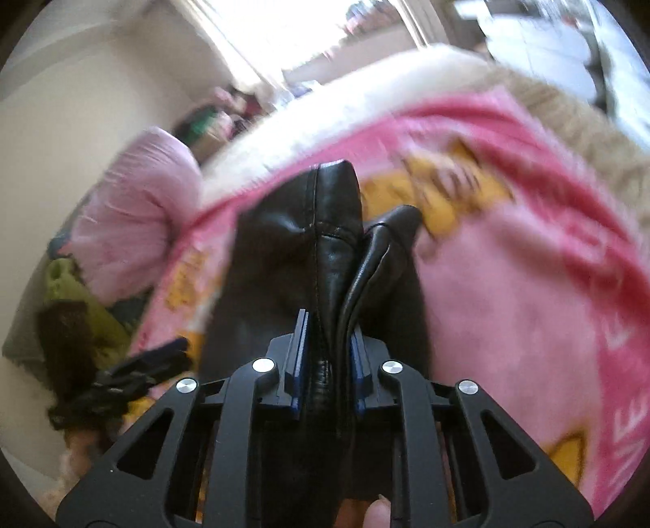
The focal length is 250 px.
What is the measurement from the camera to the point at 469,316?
7.19 inches

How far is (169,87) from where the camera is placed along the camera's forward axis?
196.5cm

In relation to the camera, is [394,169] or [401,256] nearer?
[401,256]

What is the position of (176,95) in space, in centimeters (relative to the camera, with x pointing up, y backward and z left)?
(190.7, -207.2, 173.3)

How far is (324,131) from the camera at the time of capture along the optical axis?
0.691 metres

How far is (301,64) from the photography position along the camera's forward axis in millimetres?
2007

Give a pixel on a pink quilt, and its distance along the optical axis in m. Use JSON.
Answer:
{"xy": [134, 211], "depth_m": 0.634}

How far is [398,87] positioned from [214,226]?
0.720 metres

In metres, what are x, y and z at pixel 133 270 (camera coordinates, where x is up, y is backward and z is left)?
(-0.037, -0.647, 0.630)

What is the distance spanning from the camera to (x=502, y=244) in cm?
19.5

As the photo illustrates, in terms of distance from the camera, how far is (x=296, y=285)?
0.145 meters

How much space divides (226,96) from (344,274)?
2390mm

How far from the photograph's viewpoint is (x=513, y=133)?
0.250m

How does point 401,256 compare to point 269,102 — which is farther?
point 269,102

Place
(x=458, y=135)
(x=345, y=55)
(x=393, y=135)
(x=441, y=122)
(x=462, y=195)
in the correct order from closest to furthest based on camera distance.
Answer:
1. (x=462, y=195)
2. (x=458, y=135)
3. (x=441, y=122)
4. (x=393, y=135)
5. (x=345, y=55)

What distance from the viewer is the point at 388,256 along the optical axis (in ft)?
0.429

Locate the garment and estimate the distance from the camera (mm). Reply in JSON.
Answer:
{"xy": [325, 227], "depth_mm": 144}

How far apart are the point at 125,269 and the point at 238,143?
1190 mm

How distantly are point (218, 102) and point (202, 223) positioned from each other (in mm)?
1701
